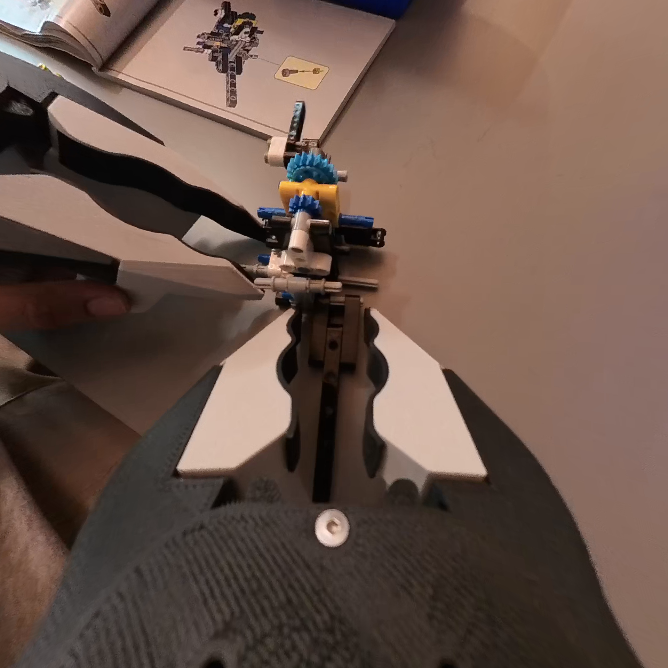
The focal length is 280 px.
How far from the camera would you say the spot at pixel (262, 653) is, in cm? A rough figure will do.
Roughly 4 cm.
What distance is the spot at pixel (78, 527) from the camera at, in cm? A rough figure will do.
I'd say 14 cm.
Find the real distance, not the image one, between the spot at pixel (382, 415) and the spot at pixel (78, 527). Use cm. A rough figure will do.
Estimated: 18 cm.
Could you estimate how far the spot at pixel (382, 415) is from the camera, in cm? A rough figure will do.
8 cm or so.
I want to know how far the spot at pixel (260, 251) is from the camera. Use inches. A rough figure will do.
Roughly 7 in from the viewpoint.
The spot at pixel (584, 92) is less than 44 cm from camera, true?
yes
